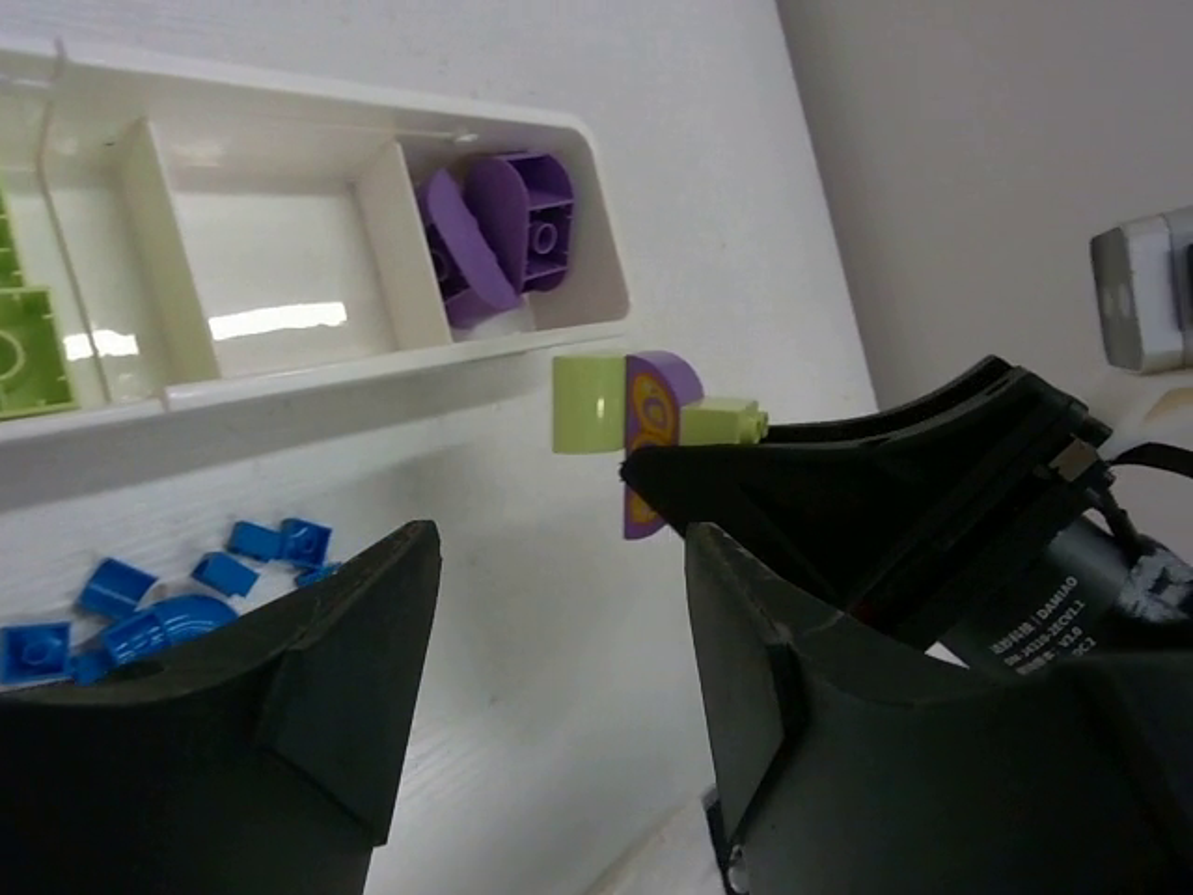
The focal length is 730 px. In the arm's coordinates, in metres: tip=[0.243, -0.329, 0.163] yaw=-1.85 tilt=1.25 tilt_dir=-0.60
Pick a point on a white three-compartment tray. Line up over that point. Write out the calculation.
White three-compartment tray: pixel (217, 222)
Spot straight below the gripper: (281, 580)
Gap right in the image ~ -0.038 m
Gap up in the image ~ 0.125 m
Image right, in the arm's axes = (cos(yaw), sin(yaw)) = (cos(-1.85), sin(-1.85)) = (-0.276, -0.961)
Image up, in the arm's axes = (-sin(yaw), cos(yaw)) = (0.961, -0.276)
Move = gap right * image right + gap up * image up = -0.038 * (-0.276, -0.961) + 0.125 * (0.961, -0.276) = (0.131, 0.002) m
Goal = tip + move = (0.243, -0.329) + (0.131, 0.002) = (0.374, -0.327) m
Distance to move = sqrt(0.131**2 + 0.002**2) = 0.131 m
Lined up to begin with (within 0.02 m)? 0.131 >= 0.02, so no
